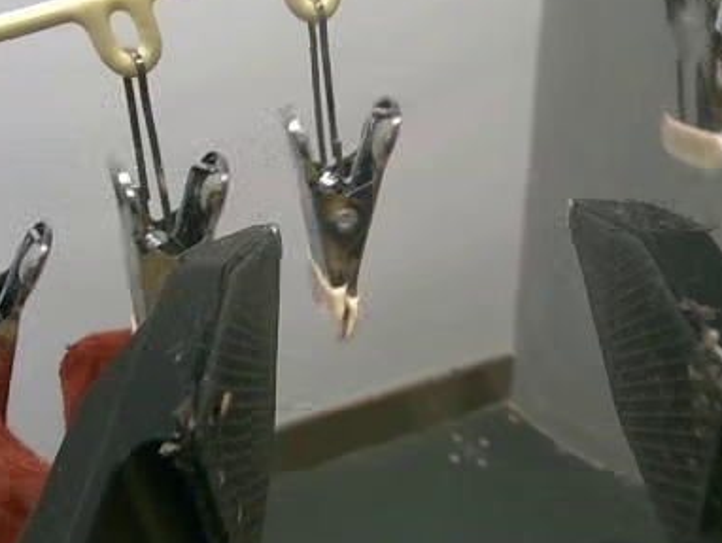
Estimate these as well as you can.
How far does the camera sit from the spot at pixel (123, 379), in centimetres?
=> 7.2
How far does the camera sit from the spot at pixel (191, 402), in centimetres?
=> 6.9
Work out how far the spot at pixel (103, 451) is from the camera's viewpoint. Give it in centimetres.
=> 6.6
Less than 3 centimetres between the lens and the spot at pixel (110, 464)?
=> No
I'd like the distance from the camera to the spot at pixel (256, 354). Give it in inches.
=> 3.4
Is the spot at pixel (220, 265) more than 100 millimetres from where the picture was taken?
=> No
